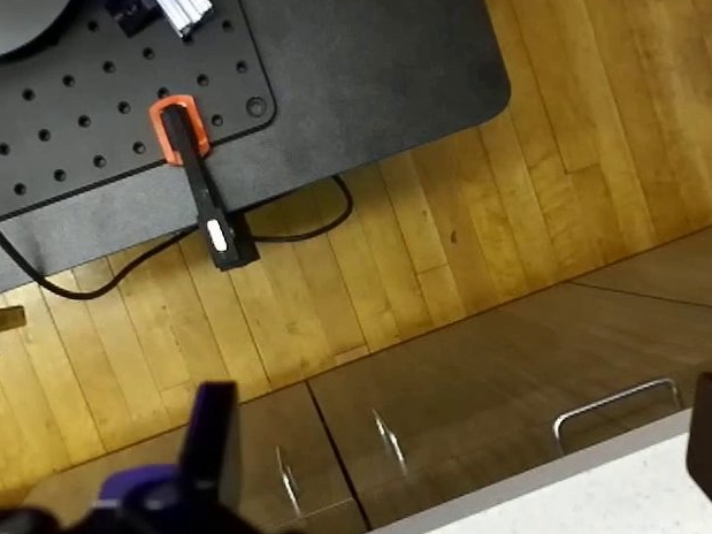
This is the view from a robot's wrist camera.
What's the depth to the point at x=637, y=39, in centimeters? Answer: 146.0 centimeters
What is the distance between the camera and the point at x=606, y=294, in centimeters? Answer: 118.4 centimeters
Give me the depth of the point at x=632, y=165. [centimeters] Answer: 147.2 centimeters
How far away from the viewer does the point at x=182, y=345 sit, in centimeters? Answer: 136.4 centimeters
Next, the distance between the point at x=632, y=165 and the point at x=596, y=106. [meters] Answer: 0.117 meters
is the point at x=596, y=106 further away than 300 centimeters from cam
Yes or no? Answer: no
